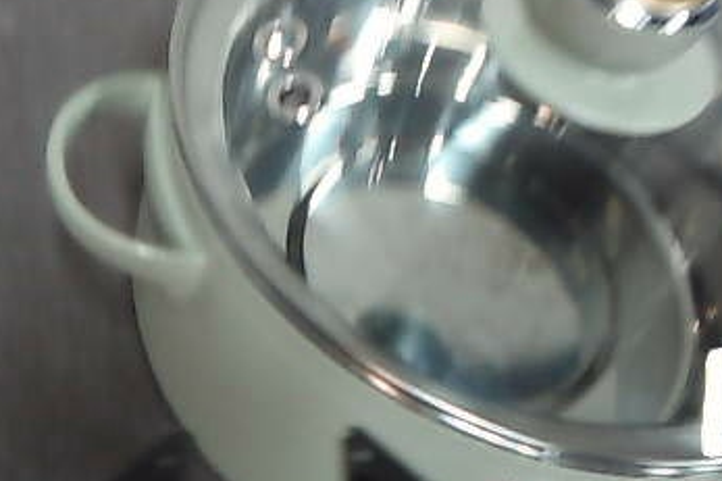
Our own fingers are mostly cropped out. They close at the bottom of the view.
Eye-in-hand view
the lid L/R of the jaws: Right.
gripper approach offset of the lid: 0.272 m.
